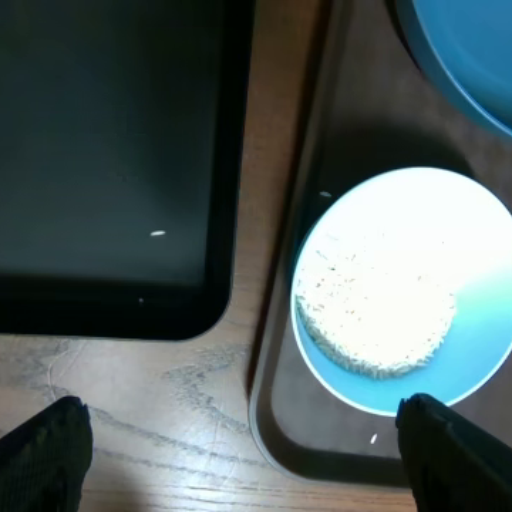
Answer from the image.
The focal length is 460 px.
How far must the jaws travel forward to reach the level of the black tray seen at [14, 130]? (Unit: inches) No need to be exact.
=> 6 in
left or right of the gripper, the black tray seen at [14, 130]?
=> left
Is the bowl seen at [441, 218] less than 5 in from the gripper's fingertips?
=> no
